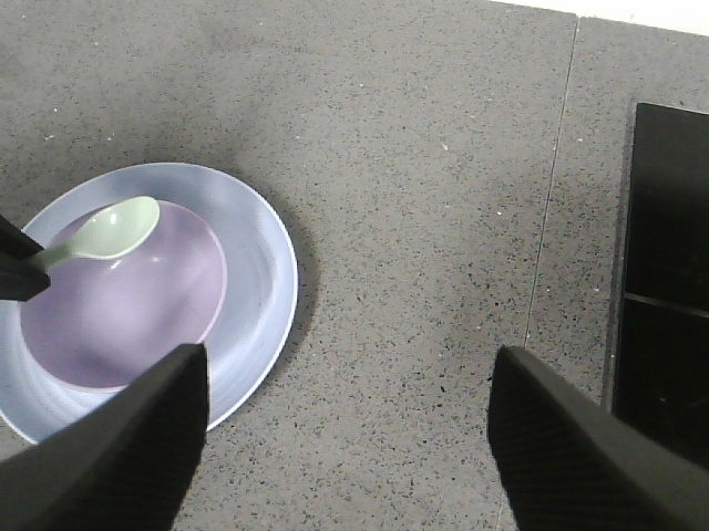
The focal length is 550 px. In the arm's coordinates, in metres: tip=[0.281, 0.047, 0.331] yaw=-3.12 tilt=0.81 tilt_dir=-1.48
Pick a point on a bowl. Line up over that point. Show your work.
Bowl: pixel (109, 318)
Spot straight below the gripper: (374, 462)
Offset right in the image ≈ -0.190 m
Offset up in the image ≈ 0.096 m
Image right, in the arm's axes = (cos(yaw), sin(yaw)) = (cos(-3.12), sin(-3.12)) = (-1.000, -0.022)
Image up, in the arm's axes = (-sin(yaw), cos(yaw)) = (0.022, -1.000)
Move = offset right × image right + offset up × image up = -0.190 × (-1.000, -0.022) + 0.096 × (0.022, -1.000) = (0.192, -0.092) m
Goal = tip + move = (0.281, 0.047) + (0.192, -0.092) = (0.473, -0.045) m
Length of the move = √(0.192² + (-0.092)²) = 0.213 m
Already lined up (within 0.02 m)? 0.213 ≥ 0.02, so no
